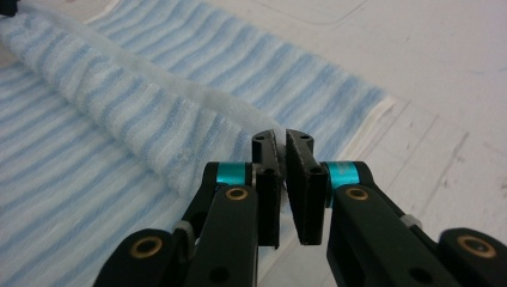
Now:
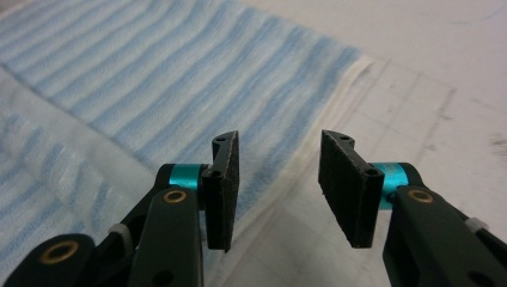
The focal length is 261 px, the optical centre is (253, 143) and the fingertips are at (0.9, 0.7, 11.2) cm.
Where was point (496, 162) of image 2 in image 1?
[505, 204]
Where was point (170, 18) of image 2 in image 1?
[214, 45]
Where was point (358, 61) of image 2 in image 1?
[382, 101]
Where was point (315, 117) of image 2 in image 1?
[342, 148]
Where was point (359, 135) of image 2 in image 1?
[379, 167]
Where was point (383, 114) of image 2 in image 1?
[402, 150]
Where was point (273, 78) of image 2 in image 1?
[305, 108]
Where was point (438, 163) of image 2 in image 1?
[451, 199]
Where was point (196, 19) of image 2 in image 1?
[238, 49]
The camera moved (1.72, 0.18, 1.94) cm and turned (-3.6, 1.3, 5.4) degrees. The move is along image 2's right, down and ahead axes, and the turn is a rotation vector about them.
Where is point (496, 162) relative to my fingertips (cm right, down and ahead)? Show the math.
Same point in image 1: (505, 204)
Lens distortion: small
Without the rotation = (505, 204) rotated by (3.6, -1.3, -5.4) degrees = (495, 163)
Parallax in x = 495 - 496 = -1 px, too small to triangulate
Depth ≈ 12.6 cm
Right of the camera ≈ 11.9 cm
Down from the camera ≈ 0.9 cm
Offset = (right, down, depth) - fingertips = (11.9, 0.9, 12.6) - (0.9, 0.7, 11.2) = (11.0, 0.2, 1.4) cm
Between the fingers? no
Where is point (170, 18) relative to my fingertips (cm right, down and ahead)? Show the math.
Same point in image 1: (214, 45)
Lens distortion: small
Without the rotation = (214, 45) rotated by (3.6, -1.3, -5.4) degrees = (197, 30)
Parallax in x = 197 - 170 = 27 px
Pixels from centre = 197 - 253 = -56 px
Depth = (focal length * move right - pixels from centre * move ahead) / parallax = (261 * 1.72 - (-56) * 1.94) / 27 = (448.92 - (-108.64)) / 27 = 557.56 / 27 = 20.7 cm
Right of the camera = (x - centre x) * depth / focal length = (170 - 253) * 20.7 / 261 = -6.6 cm
Down from the camera = (y - centre y) * depth / focal length = (18 - 143) * 20.7 / 261 = -9.9 cm
Offset = (right, down, depth) - fingertips = (-6.6, -9.9, 20.7) - (0.9, 0.7, 11.2) = (-7.5, -10.6, 9.5) cm
Between the fingers? no
